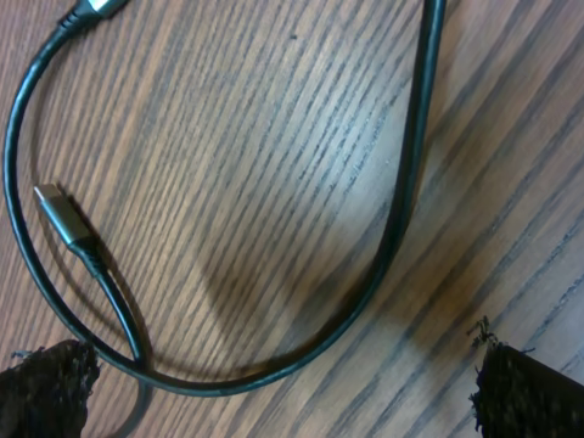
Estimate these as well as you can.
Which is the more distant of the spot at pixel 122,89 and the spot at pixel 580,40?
I'd go with the spot at pixel 122,89.

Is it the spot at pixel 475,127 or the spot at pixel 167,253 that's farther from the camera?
The farther one is the spot at pixel 167,253.

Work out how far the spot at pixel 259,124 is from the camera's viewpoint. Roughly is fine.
I'd say 13 centimeters.

